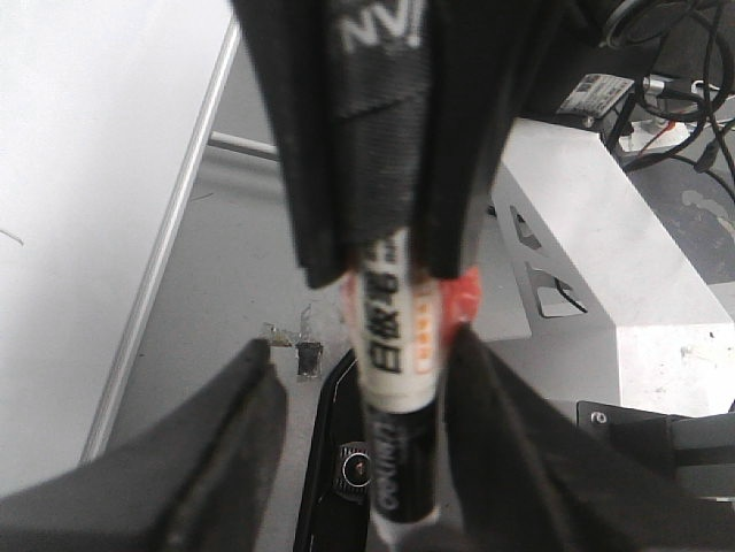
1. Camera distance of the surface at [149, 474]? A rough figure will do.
0.07 m.
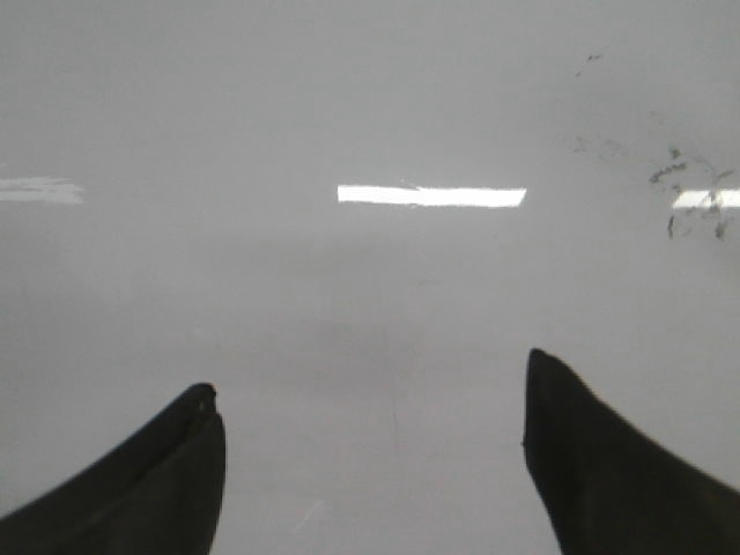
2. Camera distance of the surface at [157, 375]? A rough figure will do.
0.39 m.
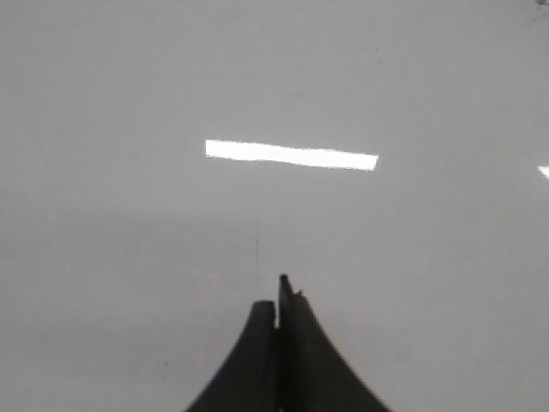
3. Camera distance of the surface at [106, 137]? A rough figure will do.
0.31 m.
